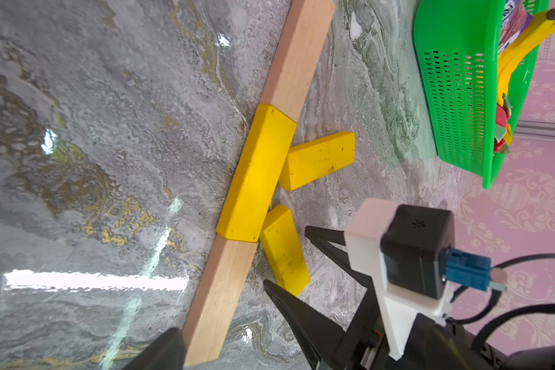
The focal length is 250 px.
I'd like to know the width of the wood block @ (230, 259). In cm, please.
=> Side to side, the width of the wood block @ (230, 259) is about 3.2 cm.
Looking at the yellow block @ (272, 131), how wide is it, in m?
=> The estimated width of the yellow block @ (272, 131) is 0.031 m.
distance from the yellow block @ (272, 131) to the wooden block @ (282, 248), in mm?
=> Measured point to point, the yellow block @ (272, 131) and the wooden block @ (282, 248) are 94 mm apart.
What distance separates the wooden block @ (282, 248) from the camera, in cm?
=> The camera sees the wooden block @ (282, 248) at a depth of 21.5 cm.
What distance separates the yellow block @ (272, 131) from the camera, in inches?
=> From the lens, the yellow block @ (272, 131) is about 6.9 in away.
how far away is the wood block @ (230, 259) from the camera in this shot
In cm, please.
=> The wood block @ (230, 259) sits 17.7 cm from the camera.
